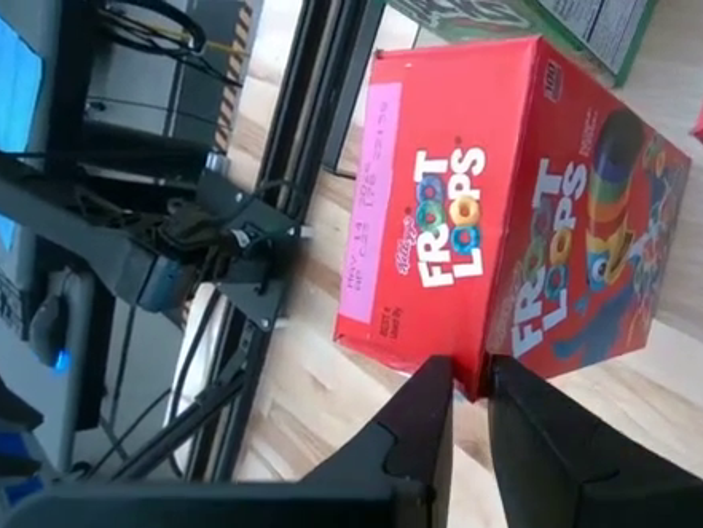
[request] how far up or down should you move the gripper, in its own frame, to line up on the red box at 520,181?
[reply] 40 mm up
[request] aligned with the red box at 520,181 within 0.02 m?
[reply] nope
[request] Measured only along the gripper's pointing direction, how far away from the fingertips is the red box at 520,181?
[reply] 7 mm
